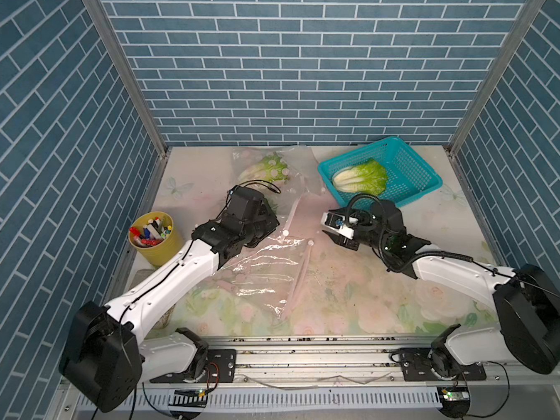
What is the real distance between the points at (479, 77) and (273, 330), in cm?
103.0
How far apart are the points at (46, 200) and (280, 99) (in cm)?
72.8
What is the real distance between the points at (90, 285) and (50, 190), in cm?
30.1
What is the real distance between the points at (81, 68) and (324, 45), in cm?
67.5
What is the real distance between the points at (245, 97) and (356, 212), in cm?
59.2
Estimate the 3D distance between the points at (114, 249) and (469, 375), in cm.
104.3
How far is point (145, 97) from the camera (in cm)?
108.4
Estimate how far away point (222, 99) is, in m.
1.096
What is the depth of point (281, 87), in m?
1.057
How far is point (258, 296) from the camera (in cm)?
86.0
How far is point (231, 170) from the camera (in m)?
1.113
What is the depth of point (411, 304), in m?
0.851
